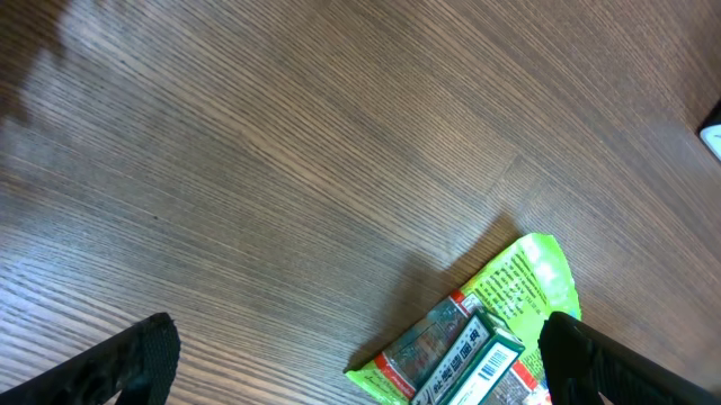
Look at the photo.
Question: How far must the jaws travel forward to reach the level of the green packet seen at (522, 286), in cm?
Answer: 14.5 centimetres

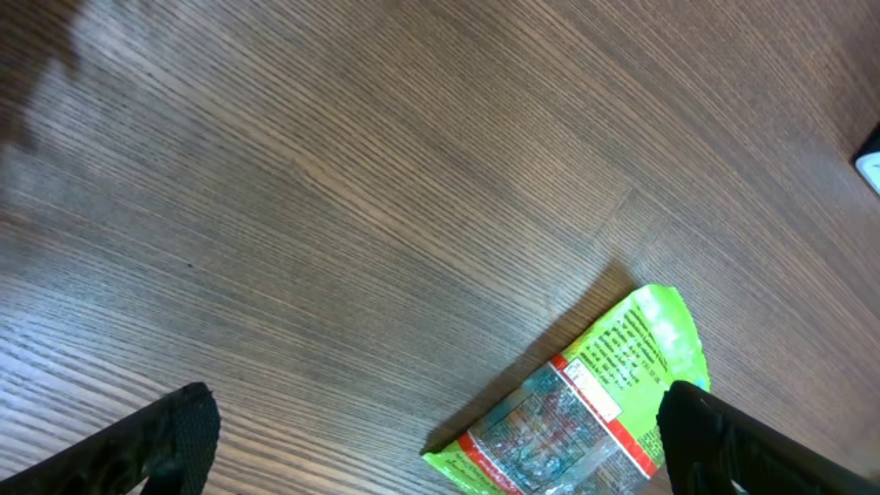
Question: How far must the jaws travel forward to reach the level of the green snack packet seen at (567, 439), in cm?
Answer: 12.3 centimetres

